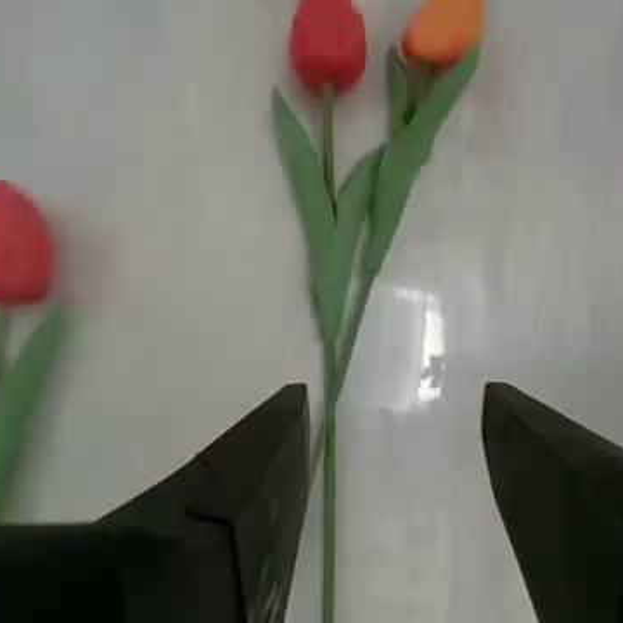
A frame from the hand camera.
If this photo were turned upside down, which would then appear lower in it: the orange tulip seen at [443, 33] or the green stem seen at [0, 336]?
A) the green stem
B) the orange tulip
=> B
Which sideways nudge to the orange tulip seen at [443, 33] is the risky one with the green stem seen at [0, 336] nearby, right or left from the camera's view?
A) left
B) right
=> A
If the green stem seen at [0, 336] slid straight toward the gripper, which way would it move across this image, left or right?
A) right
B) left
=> A
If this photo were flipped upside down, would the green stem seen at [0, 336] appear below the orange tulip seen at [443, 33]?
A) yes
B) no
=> B
